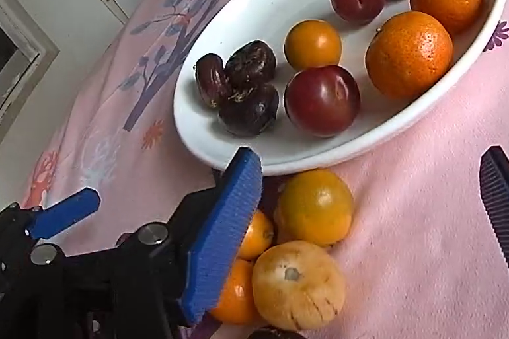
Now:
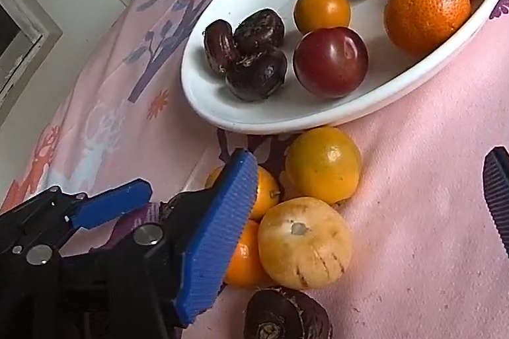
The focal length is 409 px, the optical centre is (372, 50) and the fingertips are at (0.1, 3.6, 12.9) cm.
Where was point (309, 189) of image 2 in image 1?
[301, 233]
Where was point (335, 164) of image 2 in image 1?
[326, 208]
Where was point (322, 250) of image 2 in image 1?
[315, 295]
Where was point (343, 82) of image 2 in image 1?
[334, 122]
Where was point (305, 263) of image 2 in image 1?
[299, 308]
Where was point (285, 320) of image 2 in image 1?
out of view
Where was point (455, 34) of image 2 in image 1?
[448, 71]
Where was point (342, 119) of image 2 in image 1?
[333, 161]
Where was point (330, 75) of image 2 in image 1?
[320, 116]
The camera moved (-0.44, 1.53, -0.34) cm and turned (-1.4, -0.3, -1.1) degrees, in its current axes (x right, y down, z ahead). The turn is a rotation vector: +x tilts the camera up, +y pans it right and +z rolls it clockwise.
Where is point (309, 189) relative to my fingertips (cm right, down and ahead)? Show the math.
Match in image 1: (301, 233)
Lens distortion: too large to triangulate
Estimated depth ≈ 17.8 cm
Right of the camera ≈ -2.9 cm
Down from the camera ≈ 6.4 cm
From the fingertips = (right, down, depth) − fingertips = (-2.9, 6.4, 17.8) − (0.1, 3.6, 12.9) = (-3.0, 2.8, 4.9) cm
If I closed now, would that point be between the fingertips? no
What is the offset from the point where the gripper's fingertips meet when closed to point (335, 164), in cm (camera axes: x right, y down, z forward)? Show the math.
Match in image 1: (326, 208)
Lens distortion: too large to triangulate
Estimated depth ≈ 17.9 cm
Right of the camera ≈ -1.7 cm
Down from the camera ≈ 5.2 cm
From the fingertips = (right, down, depth) − fingertips = (-1.7, 5.2, 17.9) − (0.1, 3.6, 12.9) = (-1.8, 1.6, 5.0) cm
If I closed now, would that point be between the fingertips? no
